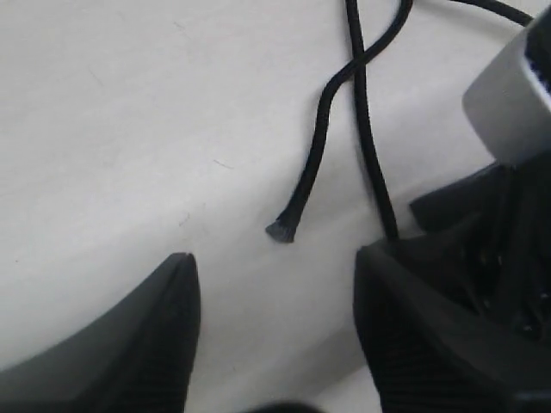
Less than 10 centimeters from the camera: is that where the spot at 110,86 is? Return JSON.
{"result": false}
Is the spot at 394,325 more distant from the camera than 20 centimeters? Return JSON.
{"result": false}
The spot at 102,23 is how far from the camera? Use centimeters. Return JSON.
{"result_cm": 22.3}
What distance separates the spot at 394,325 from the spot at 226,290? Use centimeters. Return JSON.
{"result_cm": 14.2}
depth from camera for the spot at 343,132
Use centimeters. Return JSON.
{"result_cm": 24.3}
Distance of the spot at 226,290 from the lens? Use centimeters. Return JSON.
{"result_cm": 22.0}
